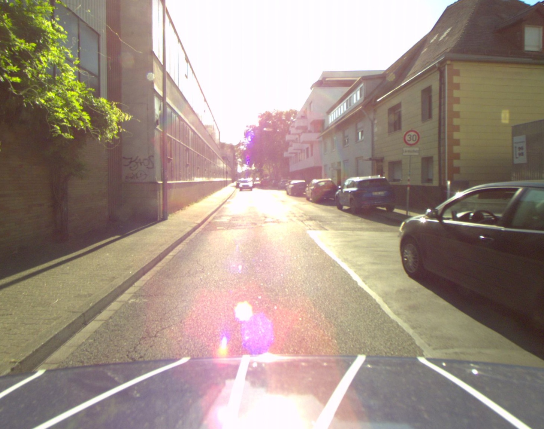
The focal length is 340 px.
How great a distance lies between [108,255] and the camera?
687cm

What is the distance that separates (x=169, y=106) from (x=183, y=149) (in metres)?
3.71

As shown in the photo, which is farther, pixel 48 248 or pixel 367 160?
pixel 367 160

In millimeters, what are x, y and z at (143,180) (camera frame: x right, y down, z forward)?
(-4415, -1152, 11277)

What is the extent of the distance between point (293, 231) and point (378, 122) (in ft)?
46.7

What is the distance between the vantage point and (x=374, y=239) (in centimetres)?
787

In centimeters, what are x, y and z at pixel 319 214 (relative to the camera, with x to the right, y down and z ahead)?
(168, -3, 1286)

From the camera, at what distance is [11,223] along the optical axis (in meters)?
6.01

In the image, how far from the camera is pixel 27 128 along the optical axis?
4821 millimetres

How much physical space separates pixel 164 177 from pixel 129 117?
7.61 feet

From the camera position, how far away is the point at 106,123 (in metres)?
6.49

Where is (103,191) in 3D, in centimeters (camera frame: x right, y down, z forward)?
(-491, -68, 951)

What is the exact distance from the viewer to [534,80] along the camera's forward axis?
14.3 metres

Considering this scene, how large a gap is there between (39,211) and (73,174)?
1006 millimetres

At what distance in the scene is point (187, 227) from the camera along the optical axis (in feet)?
37.4

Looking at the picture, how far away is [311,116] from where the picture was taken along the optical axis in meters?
44.9

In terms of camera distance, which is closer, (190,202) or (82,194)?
(82,194)

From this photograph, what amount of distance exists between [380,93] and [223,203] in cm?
1179

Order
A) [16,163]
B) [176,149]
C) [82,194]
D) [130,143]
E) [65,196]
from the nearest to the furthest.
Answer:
[16,163] < [65,196] < [82,194] < [130,143] < [176,149]

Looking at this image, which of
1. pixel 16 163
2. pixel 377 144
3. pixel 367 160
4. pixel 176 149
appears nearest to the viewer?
pixel 16 163

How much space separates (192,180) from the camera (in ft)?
66.7

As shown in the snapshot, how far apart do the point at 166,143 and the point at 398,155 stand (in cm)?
1251
